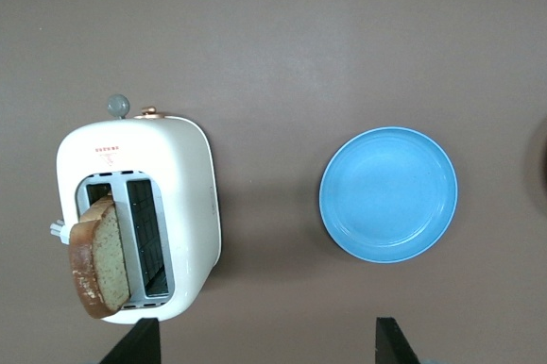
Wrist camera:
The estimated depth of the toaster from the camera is 37 cm.
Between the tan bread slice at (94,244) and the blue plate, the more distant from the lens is the blue plate.
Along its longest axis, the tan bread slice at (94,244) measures 10 cm.
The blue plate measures 20 cm across.
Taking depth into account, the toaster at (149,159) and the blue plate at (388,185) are 33 cm apart.
